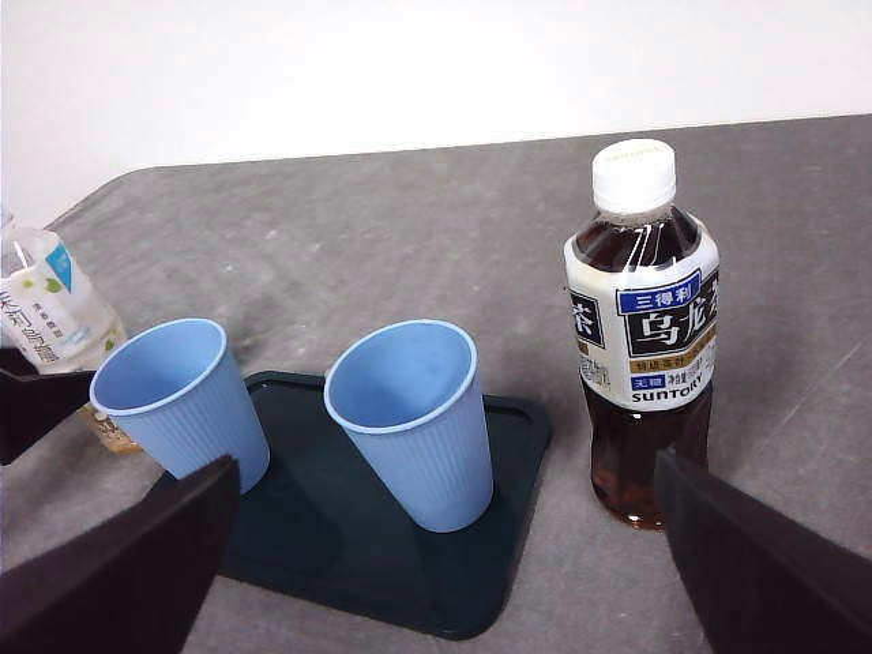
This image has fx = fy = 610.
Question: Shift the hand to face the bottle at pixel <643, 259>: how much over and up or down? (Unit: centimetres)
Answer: 7.5 centimetres to the right and 1.0 centimetres up

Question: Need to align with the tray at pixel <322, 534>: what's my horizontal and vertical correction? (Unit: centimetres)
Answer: 7.8 centimetres to the left and 18.7 centimetres down

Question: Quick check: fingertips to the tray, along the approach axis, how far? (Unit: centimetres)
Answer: around 20.5 centimetres

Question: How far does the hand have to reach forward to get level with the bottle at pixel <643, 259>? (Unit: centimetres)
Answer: around 12.5 centimetres

